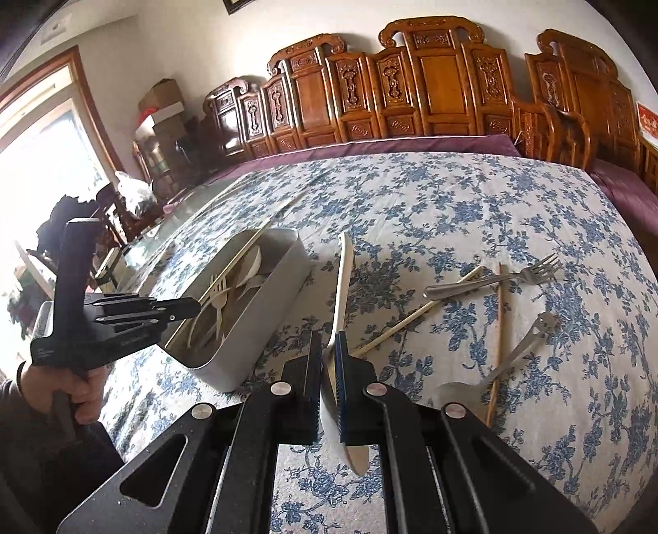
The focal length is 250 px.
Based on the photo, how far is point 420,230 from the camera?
0.331m

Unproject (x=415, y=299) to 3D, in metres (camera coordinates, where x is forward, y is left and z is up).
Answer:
(0.253, -0.092, -0.023)

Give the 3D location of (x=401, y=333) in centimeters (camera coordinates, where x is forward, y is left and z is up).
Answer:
(23.0, -7.0, -5.4)

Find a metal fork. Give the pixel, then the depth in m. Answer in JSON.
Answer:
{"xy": [494, 279], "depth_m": 0.228}

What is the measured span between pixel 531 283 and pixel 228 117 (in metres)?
1.962

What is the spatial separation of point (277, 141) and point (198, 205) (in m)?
0.903

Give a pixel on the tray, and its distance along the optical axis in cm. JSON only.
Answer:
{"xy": [263, 325], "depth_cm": 25.5}

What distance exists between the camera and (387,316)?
0.819 ft

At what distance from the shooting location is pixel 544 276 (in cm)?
21.1

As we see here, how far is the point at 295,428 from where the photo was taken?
0.069 m

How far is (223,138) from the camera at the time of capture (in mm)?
1595

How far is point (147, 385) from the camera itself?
0.259 meters

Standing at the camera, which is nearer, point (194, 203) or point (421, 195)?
point (421, 195)

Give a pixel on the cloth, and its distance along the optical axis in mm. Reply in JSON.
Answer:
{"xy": [452, 197], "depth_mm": 368}

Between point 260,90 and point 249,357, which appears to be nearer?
point 249,357

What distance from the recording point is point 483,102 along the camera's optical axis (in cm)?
77.6

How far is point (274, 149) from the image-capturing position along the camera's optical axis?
4.767 feet

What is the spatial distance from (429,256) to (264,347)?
0.218 metres

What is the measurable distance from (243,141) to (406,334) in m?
1.778

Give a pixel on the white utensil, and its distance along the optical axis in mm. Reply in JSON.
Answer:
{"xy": [344, 288], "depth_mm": 152}

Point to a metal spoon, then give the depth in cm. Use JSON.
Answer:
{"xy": [507, 362], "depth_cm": 16.6}

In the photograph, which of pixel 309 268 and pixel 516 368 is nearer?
pixel 516 368
